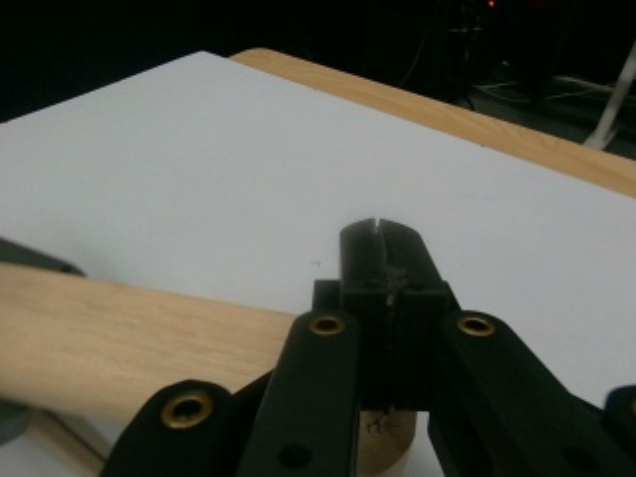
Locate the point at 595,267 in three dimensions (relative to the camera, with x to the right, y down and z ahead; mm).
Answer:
(180, 19, 273)

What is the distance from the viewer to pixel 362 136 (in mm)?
405

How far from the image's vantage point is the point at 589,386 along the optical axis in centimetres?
21.3

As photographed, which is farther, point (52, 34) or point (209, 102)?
point (52, 34)

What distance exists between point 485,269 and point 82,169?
13.28 inches

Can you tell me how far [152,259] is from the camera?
29.3 cm

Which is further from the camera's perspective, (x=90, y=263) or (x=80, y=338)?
(x=90, y=263)

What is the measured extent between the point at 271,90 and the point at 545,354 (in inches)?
15.20

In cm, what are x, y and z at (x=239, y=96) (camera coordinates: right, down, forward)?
(-8.6, -15.6, 47.6)

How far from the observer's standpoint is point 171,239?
308mm

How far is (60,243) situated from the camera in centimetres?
30.9

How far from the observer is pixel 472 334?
0.067 meters

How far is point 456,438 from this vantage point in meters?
0.067

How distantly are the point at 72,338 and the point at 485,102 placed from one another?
1953 mm

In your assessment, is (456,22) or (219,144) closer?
(219,144)

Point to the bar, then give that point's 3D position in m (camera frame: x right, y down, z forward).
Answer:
(102, 338), at (-0.051, 0.024, 0.104)

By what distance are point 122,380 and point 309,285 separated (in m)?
0.178

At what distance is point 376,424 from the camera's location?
8.1 centimetres
